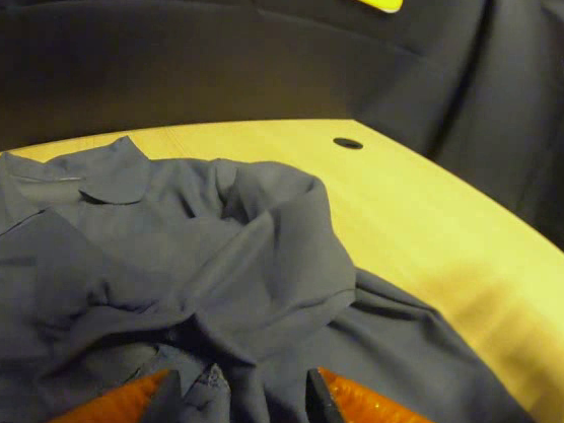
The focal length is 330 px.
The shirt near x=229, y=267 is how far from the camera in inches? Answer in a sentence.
Its depth is about 8 in.
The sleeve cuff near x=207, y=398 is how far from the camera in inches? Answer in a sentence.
Its depth is about 5 in.
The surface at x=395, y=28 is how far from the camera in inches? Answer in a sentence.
Its depth is about 20 in.
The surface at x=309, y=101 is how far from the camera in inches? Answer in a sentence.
Its depth is about 23 in.
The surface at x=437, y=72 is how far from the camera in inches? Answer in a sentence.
Its depth is about 24 in.
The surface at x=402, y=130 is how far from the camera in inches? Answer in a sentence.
Its depth is about 28 in.
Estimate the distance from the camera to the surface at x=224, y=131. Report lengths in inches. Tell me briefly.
Depth: 20 in.
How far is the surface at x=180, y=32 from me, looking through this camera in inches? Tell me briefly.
Roughly 14 in.
